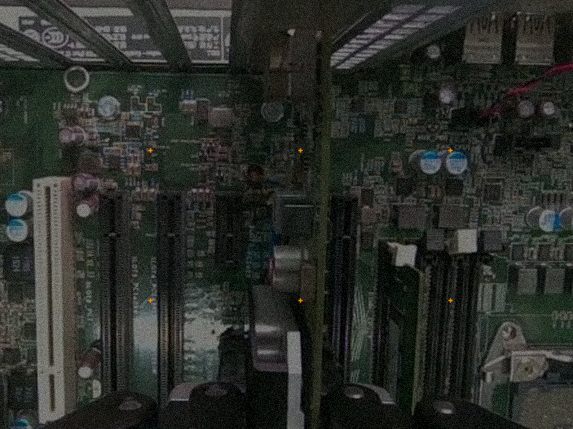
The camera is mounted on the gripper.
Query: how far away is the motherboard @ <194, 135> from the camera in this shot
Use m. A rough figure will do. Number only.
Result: 0.18
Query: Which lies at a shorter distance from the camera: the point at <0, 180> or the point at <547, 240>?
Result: point at <0, 180>
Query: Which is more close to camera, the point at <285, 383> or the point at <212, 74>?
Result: point at <285, 383>
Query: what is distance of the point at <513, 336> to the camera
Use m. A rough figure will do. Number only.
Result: 0.20
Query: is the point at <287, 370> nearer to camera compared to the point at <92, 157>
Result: yes
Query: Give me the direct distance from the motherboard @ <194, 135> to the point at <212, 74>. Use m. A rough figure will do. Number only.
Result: 0.02
